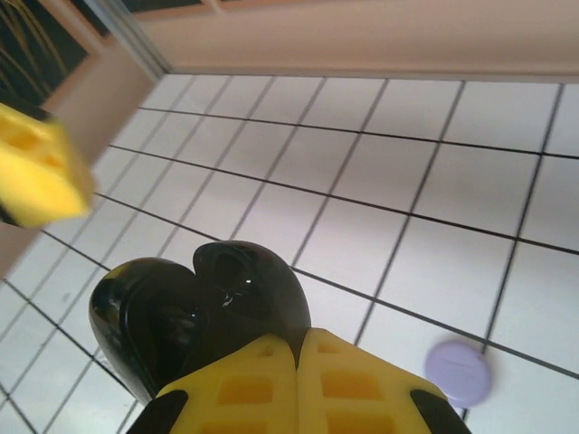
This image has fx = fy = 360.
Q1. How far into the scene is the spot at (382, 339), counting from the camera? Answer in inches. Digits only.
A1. 12.9

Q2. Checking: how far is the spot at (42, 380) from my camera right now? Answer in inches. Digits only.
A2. 18.3

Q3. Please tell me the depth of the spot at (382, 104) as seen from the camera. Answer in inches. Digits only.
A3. 18.7

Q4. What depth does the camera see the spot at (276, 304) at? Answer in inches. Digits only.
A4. 3.1

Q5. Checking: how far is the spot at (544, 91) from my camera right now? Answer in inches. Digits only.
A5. 15.3

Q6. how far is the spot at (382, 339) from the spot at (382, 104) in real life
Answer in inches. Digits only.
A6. 12.0

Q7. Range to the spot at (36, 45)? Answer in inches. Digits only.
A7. 24.8

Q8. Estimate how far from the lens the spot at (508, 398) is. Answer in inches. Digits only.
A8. 10.6

